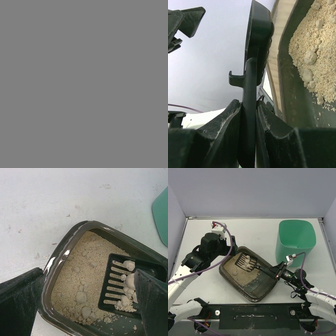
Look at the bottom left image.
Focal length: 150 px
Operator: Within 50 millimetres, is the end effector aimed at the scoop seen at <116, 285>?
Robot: No
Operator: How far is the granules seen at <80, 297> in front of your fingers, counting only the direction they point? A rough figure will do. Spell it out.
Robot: Seventy-one millimetres
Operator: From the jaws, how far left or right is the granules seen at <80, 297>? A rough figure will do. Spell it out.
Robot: Twenty-eight millimetres left
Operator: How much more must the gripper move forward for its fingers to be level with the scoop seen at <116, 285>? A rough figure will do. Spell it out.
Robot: Forty-one millimetres
